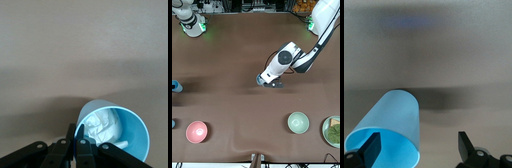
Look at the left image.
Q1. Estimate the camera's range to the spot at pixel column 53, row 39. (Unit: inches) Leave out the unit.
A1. 7.9

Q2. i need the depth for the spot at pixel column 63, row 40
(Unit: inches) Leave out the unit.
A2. 8.0

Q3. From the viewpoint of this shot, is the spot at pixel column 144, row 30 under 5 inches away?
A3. no

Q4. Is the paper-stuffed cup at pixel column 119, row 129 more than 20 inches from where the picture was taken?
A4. no

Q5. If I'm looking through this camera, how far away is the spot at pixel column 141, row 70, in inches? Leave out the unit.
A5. 9.4

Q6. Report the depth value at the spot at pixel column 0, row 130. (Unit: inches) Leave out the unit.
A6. 8.4

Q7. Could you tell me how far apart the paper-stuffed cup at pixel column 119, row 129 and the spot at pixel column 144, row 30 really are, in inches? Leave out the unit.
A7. 6.5

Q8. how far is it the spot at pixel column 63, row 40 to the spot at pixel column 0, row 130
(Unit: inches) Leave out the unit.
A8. 6.8

